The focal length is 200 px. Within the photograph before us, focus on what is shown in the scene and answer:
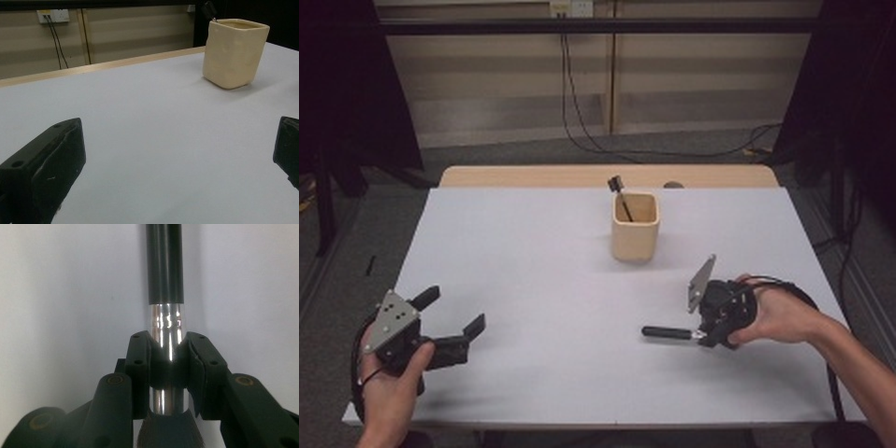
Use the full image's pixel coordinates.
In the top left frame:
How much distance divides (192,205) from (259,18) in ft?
4.033

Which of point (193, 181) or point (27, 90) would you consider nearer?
point (193, 181)

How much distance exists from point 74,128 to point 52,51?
1472 millimetres

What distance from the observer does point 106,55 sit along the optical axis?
156.8 centimetres

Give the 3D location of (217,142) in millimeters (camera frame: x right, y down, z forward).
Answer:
(87, 39, 254)

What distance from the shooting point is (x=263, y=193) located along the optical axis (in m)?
0.192

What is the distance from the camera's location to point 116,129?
0.277 metres

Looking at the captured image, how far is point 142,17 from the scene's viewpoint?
1562mm

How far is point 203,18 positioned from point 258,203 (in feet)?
4.756

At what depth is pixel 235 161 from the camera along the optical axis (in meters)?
0.226

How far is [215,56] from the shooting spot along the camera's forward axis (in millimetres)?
358

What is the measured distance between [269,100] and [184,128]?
0.177m

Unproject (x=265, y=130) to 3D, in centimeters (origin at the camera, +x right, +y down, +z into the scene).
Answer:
(16.1, 2.7, 27.2)

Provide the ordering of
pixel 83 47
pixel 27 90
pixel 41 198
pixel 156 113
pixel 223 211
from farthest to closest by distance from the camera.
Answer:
pixel 83 47 → pixel 27 90 → pixel 156 113 → pixel 223 211 → pixel 41 198

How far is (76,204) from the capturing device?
187mm

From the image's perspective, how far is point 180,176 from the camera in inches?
8.28

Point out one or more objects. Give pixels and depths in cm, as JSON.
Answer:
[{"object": "cream cup", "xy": [234, 51], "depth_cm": 32.7}]

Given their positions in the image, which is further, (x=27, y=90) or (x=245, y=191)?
(x=27, y=90)
